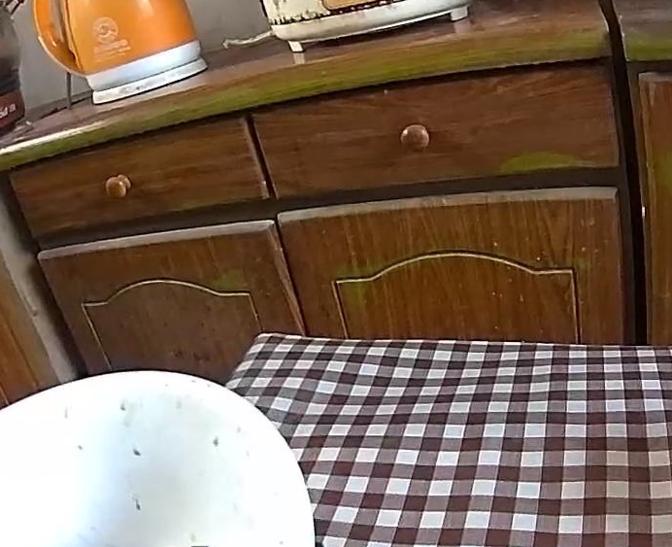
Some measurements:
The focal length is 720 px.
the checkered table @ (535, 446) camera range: 0.494 meters
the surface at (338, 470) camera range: 0.515 meters
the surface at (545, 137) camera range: 0.655 meters
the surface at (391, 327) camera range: 0.808 meters
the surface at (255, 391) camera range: 0.625 meters
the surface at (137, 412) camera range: 0.172 meters
